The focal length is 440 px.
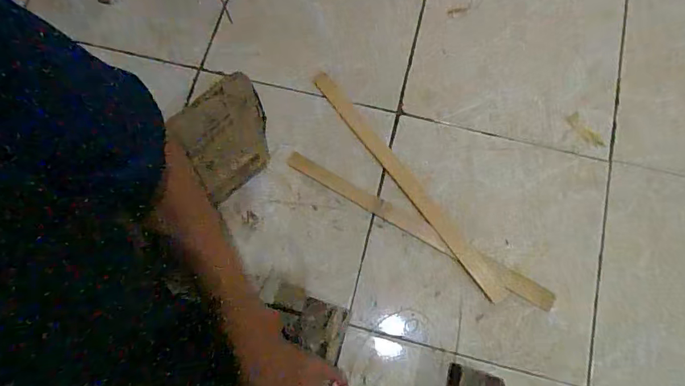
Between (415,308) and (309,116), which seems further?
(309,116)

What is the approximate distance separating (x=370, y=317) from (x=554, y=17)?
0.502 metres

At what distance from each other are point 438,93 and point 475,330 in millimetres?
323

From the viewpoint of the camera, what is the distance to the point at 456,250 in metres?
0.567

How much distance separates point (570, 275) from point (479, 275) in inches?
4.35

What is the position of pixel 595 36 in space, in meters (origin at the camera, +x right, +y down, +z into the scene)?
(0.357, -0.220, 0.625)

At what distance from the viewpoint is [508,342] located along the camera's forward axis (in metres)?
0.541

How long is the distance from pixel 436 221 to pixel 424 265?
0.059 meters

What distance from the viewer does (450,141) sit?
2.002 ft

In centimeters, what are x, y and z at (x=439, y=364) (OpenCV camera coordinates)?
(11.7, 20.7, 53.5)

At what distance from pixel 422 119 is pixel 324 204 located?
184 millimetres

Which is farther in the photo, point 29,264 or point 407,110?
point 407,110

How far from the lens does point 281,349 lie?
0.525 meters

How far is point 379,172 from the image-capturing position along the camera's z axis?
60.2cm

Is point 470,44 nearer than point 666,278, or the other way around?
point 666,278

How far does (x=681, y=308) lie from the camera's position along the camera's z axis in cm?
54.9

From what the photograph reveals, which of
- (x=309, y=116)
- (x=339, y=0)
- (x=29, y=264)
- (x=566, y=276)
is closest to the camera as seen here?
(x=29, y=264)

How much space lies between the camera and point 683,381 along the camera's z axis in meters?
0.529

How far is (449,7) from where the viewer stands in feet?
2.194

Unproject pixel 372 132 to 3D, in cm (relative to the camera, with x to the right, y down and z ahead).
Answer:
(4.3, -8.4, 62.0)

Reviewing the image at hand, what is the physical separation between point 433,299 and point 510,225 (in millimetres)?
139

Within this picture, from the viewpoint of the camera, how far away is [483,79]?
632 mm

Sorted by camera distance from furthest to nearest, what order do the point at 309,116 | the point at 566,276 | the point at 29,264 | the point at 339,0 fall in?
the point at 339,0 > the point at 309,116 > the point at 566,276 > the point at 29,264
